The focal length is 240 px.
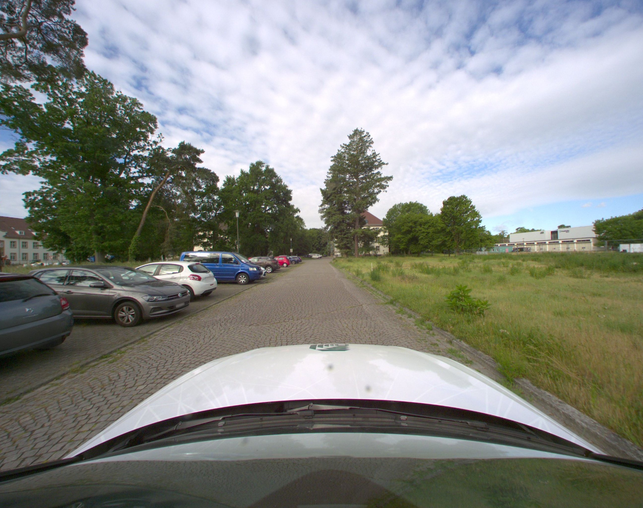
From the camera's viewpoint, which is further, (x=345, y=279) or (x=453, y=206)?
(x=453, y=206)

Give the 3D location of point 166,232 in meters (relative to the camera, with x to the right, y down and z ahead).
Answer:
(-24.77, -3.14, 37.25)

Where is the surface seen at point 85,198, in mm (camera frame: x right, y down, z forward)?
(-32080, -7106, 32109)

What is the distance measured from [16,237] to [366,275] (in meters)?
119

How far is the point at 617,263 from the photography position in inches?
473

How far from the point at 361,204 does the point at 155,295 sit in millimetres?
47067

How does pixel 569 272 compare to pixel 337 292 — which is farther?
pixel 569 272

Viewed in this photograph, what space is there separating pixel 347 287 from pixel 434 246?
49.0 meters

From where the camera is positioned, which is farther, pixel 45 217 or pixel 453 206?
pixel 45 217

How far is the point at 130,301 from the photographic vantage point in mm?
5867

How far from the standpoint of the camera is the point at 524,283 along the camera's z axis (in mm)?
10004

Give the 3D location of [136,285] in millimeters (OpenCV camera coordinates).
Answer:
(-4752, 815, 6037)

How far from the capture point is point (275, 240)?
6374cm

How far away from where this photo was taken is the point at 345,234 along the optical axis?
55.5 metres

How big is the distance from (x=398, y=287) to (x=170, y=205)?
135 ft

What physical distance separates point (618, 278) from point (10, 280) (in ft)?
62.3

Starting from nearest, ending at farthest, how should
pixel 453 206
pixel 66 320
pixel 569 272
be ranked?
pixel 66 320 < pixel 569 272 < pixel 453 206

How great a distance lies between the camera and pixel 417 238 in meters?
60.1

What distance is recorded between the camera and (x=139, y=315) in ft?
19.0

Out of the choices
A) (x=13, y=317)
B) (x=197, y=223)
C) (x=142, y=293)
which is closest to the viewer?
(x=13, y=317)

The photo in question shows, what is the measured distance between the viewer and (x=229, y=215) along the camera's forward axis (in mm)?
51838

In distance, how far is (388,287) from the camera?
9.37 m

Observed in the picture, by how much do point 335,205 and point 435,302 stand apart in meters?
51.2
